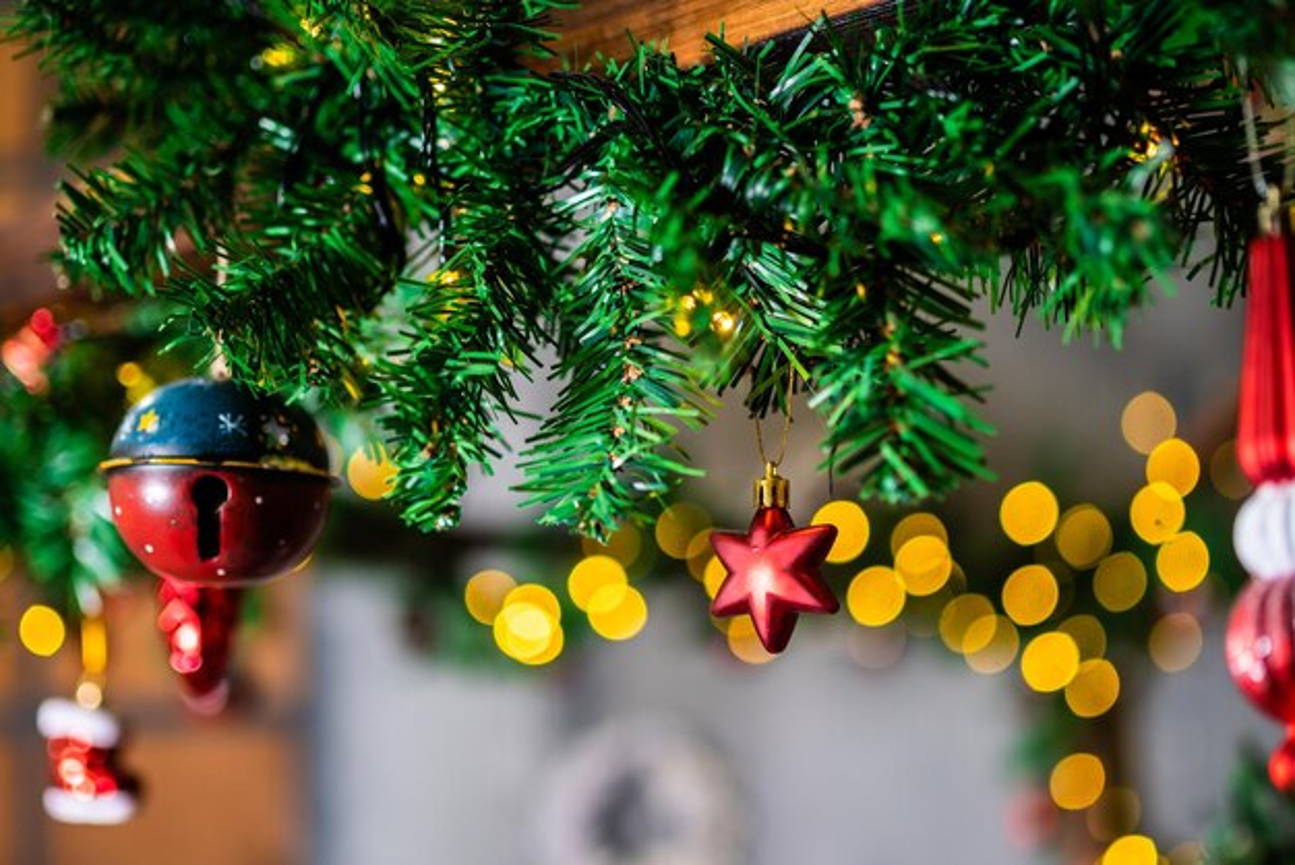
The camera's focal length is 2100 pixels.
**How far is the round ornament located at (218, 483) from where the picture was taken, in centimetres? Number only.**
72.7

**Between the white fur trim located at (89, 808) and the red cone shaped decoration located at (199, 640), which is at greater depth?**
white fur trim

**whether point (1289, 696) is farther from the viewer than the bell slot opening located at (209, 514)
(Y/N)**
N.

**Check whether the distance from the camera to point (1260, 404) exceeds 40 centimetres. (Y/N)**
Y.

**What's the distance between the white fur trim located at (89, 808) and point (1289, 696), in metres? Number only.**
0.601

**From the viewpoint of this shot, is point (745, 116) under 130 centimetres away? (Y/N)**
Y.

